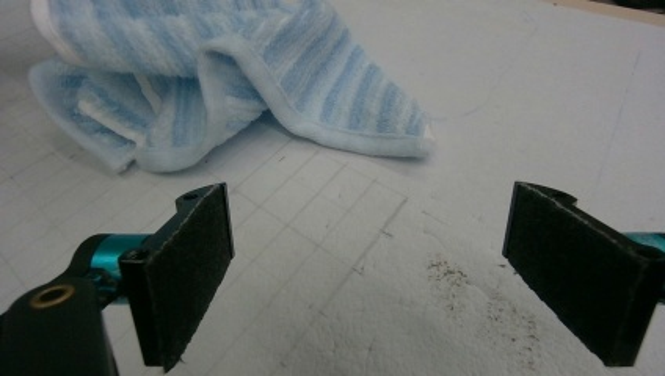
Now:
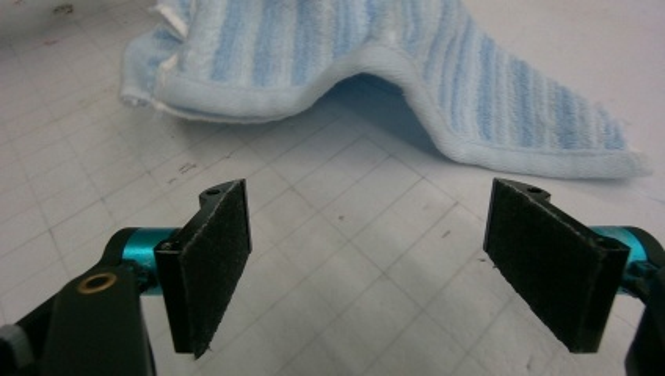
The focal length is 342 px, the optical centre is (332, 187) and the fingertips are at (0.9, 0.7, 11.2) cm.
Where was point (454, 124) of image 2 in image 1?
[299, 105]
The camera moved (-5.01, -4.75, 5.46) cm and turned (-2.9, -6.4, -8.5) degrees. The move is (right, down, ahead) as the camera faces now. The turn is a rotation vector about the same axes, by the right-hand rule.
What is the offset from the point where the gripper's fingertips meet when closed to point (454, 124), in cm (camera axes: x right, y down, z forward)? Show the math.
Match in image 1: (299, 105)
Lens distortion: small
With the camera's turn undone = (299, 105) rotated by (2.9, 6.4, 8.5) degrees = (351, 86)
Parallax in x = 351 - 454 = -103 px
Pixels from centre = 351 - 332 = 19 px
Depth = (focal length · move right - pixels from centre · move ahead) / parallax = (342 · (-5.01) - 19 · 5.46) / (-103) = (-1713.42 - 103.74) / (-103) = -1817.16 / (-103) = 17.6 cm
Right of the camera = (x - centre x) · depth / focal length = (454 - 332) · 17.6 / 342 = 6.3 cm
Down from the camera = (y - centre y) · depth / focal length = (124 - 187) · 17.6 / 342 = -3.2 cm
Offset = (right, down, depth) - fingertips = (6.3, -3.2, 17.6) - (0.9, 0.7, 11.2) = (5.4, -3.9, 6.4) cm
Would closing now pinch that exact spot? no
